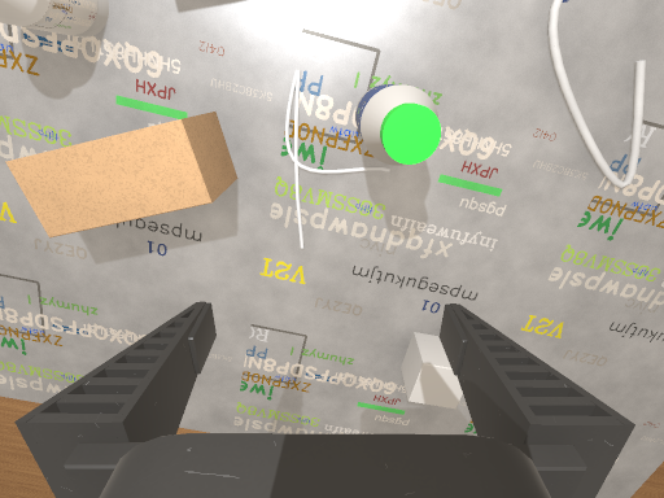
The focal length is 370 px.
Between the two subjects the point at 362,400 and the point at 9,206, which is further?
the point at 362,400

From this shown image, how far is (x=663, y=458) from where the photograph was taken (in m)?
0.474

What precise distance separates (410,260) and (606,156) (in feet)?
0.623

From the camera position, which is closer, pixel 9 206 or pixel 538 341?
pixel 9 206

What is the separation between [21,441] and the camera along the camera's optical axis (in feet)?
4.606

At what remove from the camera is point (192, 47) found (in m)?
0.288

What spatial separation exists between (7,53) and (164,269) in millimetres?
212

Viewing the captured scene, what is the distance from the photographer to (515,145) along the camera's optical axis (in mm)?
315

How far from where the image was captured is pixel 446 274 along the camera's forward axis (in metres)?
0.368

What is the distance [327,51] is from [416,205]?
0.150m

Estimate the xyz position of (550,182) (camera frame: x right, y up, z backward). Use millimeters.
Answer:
(196, 60, -328)

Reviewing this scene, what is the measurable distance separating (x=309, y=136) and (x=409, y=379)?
262 mm

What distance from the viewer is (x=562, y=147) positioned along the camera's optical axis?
1.034ft

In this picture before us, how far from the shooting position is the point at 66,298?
38.7 cm

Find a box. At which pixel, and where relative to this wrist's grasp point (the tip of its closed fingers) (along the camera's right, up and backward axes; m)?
(127, 175), offset (-0.141, 0.077, -0.121)

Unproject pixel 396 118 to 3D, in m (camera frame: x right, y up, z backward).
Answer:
(0.033, 0.066, -0.186)

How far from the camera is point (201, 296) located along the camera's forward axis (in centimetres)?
38.3

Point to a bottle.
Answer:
(401, 127)

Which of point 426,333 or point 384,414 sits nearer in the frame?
point 426,333

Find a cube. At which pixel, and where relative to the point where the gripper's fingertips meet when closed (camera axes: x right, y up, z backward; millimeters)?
(429, 372), offset (96, -94, -222)
